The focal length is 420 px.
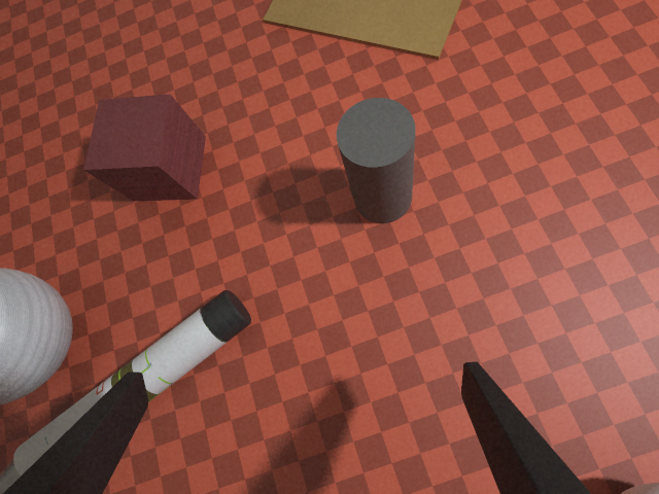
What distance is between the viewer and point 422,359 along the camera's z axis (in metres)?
0.17

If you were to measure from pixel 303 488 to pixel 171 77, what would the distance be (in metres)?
0.22

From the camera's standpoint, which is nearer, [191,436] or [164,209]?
[191,436]

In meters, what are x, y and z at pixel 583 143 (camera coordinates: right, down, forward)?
(0.112, -0.046, 0.186)

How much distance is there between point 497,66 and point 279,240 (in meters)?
0.14

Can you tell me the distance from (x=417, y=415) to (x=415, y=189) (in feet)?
0.32

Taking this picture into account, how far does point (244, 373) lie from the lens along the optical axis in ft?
0.60

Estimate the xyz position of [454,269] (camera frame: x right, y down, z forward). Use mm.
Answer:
(54, 9, 179)

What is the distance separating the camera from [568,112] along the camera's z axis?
0.19 metres

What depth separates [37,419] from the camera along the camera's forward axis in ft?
0.63

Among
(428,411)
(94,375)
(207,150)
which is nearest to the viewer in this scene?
(428,411)

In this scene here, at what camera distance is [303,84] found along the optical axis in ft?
0.72

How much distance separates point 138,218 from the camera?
0.699 ft

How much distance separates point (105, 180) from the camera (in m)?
0.19

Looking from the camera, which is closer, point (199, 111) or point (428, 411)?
point (428, 411)

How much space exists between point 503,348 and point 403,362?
0.04m

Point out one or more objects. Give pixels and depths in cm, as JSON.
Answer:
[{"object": "cylinder", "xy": [378, 157], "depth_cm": 13.9}, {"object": "cube", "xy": [146, 148], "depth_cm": 18.0}, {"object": "marker", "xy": [153, 367], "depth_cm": 17.0}]

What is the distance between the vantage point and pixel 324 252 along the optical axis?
0.627 ft
